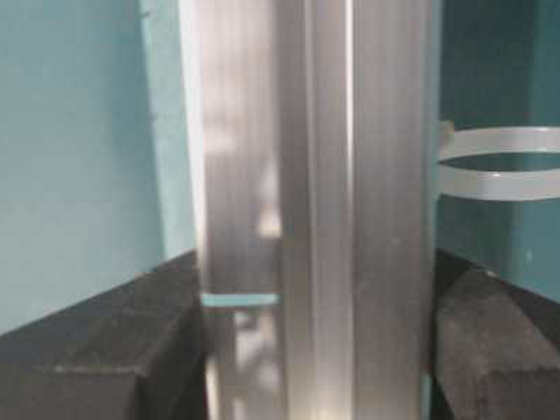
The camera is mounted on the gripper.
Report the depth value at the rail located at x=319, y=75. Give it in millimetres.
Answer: 107 millimetres
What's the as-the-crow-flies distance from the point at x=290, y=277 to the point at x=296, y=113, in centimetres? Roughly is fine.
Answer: 2 centimetres
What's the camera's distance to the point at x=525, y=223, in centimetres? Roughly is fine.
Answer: 19 centimetres
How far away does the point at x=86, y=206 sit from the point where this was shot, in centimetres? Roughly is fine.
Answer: 19 centimetres
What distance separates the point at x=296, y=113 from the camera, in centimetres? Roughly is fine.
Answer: 11 centimetres
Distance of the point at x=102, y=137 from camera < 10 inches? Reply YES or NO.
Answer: YES
